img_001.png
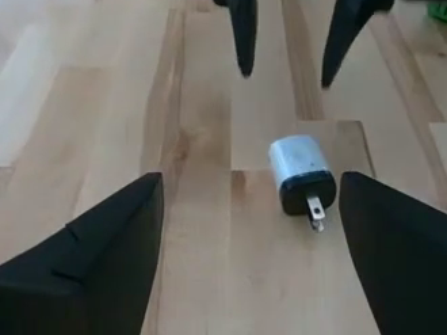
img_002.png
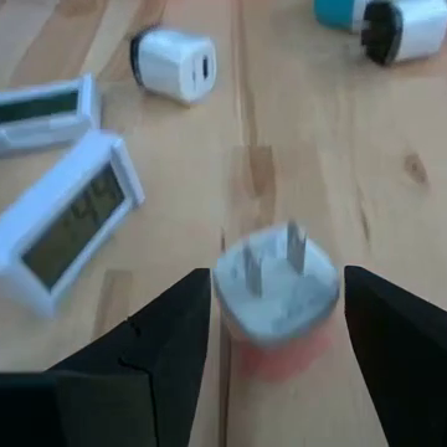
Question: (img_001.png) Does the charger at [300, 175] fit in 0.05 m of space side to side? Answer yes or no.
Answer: Yes.

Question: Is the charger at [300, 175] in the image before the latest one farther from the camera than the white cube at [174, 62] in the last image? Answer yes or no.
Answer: Yes.

